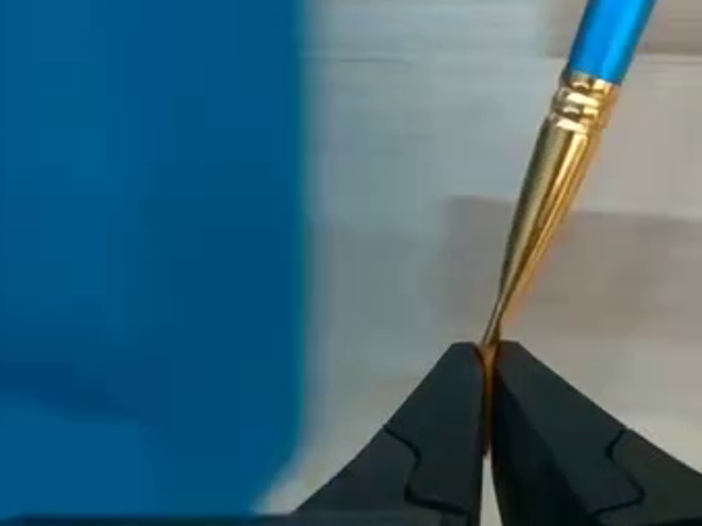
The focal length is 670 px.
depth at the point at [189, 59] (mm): 174
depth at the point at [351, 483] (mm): 64
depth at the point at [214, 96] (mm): 173
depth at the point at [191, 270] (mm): 188
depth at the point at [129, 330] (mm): 202
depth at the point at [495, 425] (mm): 88
